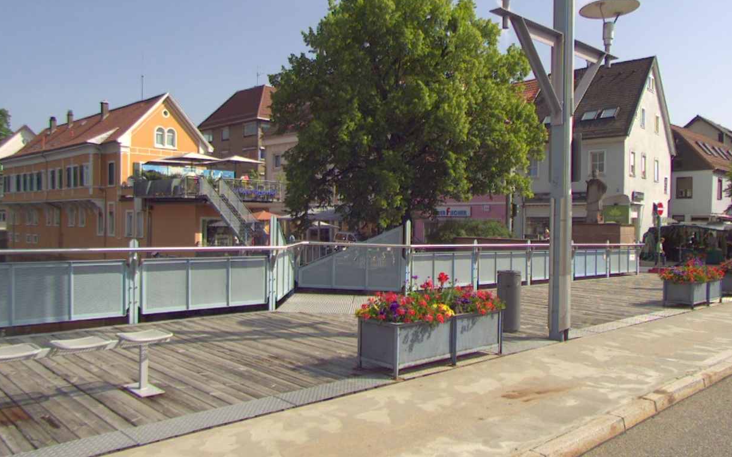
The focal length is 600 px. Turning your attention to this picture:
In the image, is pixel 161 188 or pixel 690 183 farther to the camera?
pixel 690 183

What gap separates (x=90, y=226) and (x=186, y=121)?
38.0 feet

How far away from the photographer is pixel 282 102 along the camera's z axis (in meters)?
27.8

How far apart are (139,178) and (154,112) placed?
27.4ft

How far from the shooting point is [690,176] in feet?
158

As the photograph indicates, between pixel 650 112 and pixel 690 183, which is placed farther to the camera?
pixel 690 183

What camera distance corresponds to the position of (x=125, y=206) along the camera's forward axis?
4471 centimetres

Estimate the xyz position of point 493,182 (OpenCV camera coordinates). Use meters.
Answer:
(5.50, -1.91, 25.94)

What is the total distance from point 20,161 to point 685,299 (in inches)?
2426

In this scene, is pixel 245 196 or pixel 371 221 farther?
pixel 245 196

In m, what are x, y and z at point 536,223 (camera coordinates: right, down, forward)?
(12.17, -0.33, 42.94)

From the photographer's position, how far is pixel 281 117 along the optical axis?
92.6 feet

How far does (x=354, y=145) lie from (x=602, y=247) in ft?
42.7

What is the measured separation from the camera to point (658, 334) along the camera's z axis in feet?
26.4

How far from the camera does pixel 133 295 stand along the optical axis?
790cm

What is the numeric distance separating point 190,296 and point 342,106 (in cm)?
1742

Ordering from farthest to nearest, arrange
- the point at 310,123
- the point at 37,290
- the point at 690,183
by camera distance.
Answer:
the point at 690,183 → the point at 310,123 → the point at 37,290

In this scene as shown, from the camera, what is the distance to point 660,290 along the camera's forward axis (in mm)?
13980

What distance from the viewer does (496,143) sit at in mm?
27083

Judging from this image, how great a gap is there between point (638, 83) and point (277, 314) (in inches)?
1483

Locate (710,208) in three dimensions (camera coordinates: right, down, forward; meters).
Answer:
(26.82, -1.55, 47.12)

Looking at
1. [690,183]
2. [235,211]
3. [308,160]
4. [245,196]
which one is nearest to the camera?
[308,160]

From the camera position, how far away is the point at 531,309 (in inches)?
402
